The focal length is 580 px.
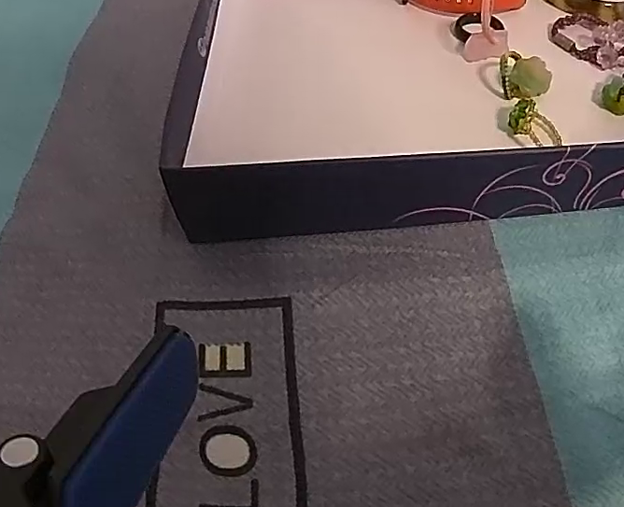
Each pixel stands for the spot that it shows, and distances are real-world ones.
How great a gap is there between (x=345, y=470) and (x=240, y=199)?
78mm

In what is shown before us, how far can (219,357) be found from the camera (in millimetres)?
155

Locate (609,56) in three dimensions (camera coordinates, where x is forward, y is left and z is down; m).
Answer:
(0.204, -0.122, -0.080)

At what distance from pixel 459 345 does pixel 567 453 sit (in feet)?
0.136

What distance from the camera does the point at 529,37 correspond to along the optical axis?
22.8cm

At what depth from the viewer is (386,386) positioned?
0.146 m

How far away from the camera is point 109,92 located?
0.228 metres

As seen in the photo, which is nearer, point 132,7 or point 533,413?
point 533,413

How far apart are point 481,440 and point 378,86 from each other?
0.454ft

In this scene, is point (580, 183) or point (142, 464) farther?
point (580, 183)

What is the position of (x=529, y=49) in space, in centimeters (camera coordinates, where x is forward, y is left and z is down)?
(22.2, -9.2, -8.7)

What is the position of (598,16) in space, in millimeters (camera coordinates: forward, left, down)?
(230, -134, -111)

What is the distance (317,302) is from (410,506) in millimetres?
62

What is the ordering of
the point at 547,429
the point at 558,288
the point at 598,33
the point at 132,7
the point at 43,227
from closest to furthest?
1. the point at 547,429
2. the point at 558,288
3. the point at 43,227
4. the point at 598,33
5. the point at 132,7

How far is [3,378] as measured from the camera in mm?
153

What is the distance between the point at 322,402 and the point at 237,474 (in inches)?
1.15

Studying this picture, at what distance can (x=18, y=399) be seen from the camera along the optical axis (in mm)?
149

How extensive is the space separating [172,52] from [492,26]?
0.144 m

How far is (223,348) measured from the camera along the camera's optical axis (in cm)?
15.7

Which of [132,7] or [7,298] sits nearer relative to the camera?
[7,298]

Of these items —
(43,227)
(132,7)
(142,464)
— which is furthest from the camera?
(132,7)

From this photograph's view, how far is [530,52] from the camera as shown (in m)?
0.220

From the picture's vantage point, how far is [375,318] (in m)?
0.158
